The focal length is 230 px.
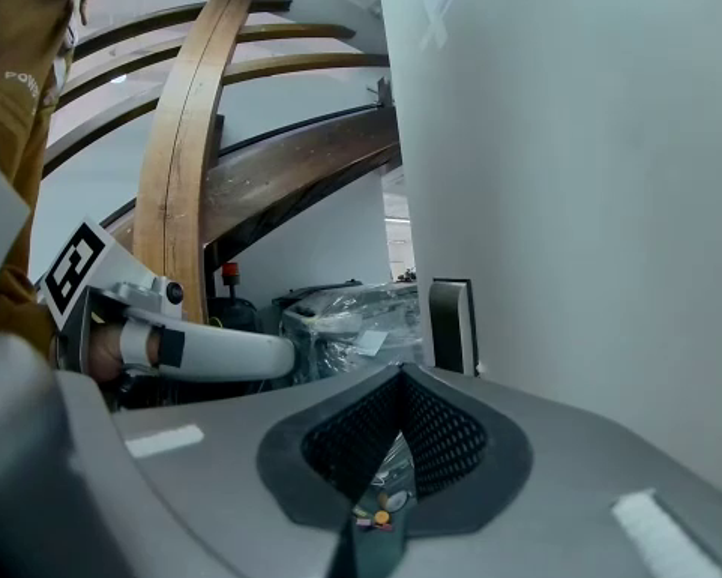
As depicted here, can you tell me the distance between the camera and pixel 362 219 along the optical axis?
2.02 metres

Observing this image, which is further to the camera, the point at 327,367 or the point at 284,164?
the point at 327,367

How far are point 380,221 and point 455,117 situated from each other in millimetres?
2045

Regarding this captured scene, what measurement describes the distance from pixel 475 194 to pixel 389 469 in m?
1.15

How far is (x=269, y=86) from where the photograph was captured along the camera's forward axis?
1.31 m

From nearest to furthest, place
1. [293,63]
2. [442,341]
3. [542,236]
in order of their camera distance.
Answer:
[542,236], [442,341], [293,63]

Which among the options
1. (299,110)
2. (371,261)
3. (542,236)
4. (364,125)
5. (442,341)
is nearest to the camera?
(542,236)

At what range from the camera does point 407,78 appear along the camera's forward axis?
23.2 cm

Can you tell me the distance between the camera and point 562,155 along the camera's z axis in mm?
73

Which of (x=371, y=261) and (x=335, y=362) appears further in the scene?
(x=371, y=261)

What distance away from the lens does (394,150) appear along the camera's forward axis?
40.02 inches

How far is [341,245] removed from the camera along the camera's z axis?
193.5 centimetres

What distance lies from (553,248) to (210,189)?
2.592ft

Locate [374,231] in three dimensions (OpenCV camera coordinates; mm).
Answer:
(120, -541, 2107)

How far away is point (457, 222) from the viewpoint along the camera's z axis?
18.0 centimetres

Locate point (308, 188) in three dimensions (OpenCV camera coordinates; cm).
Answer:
(-20.0, -35.8, 77.7)

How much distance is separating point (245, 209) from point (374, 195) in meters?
1.63

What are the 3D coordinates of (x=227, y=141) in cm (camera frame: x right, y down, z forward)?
(-94.8, -95.1, 128.0)

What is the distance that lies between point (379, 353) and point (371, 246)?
1399mm

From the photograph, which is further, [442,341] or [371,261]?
[371,261]

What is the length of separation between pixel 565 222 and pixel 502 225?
0.155 ft

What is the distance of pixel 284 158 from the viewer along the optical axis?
2.276ft

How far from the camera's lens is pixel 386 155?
3.319 feet
